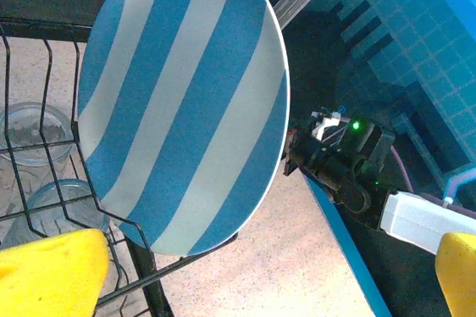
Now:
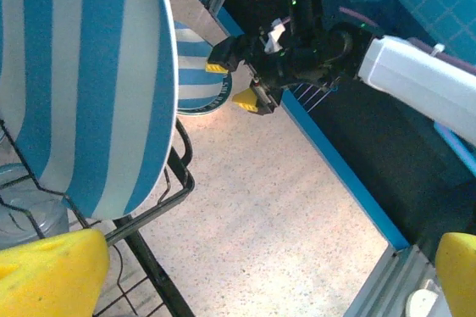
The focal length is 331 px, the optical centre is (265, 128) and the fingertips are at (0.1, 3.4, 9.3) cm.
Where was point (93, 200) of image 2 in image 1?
[154, 233]
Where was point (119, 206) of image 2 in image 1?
[182, 245]
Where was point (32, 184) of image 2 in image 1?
[93, 203]
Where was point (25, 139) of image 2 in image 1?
[96, 162]
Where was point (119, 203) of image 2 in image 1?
[182, 243]
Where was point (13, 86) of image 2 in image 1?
[98, 117]
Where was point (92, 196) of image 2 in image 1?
[154, 229]
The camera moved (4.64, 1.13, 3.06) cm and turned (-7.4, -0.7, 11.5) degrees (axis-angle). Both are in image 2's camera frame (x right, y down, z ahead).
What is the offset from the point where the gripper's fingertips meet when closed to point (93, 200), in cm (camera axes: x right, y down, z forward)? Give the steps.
Match in image 1: (154, 233)
Lens distortion: small
Without the rotation = (154, 233) rotated by (7.4, 0.7, -11.5) degrees = (180, 206)
Parallax in x = 180 − 93 = 87 px
Pixels from centre = 180 − 265 = -85 px
Depth = (focal length × move right − pixels from centre × move ahead) / parallax = (331 × 4.64 − (-85) × 3.06) / 87 = (1535.84 − (-260.1)) / 87 = 1795.94 / 87 = 20.6 cm
Right of the camera ≈ -10.8 cm
Down from the camera ≈ 4.6 cm
From the fingertips = (right, down, depth) − fingertips = (-10.8, 4.6, 20.6) − (0.1, 3.4, 9.3) = (-10.9, 1.2, 11.3) cm
Between the fingers? no
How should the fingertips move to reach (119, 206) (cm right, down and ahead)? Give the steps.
Match in image 1: (182, 245)
Lens distortion: small
Without the rotation = (182, 245) rotated by (7.4, 0.7, -11.5) degrees = (209, 212)
Parallax in x = 209 − 119 = 90 px
Pixels from centre = 209 − 265 = -56 px
Depth = (focal length × move right − pixels from centre × move ahead) / parallax = (331 × 4.64 − (-56) × 3.06) / 90 = (1535.84 − (-171.36)) / 90 = 1707.2 / 90 = 19.0 cm
Right of the camera = (x − centre x) × depth / focal length = (119 − 265) × 19.0 / 331 = -8.4 cm
Down from the camera = (y − centre y) × depth / focal length = (206 − 128) × 19.0 / 331 = 4.5 cm
From the fingertips = (right, down, depth) − fingertips = (-8.4, 4.5, 19.0) − (0.1, 3.4, 9.3) = (-8.5, 1.1, 9.7) cm
Between the fingers? no
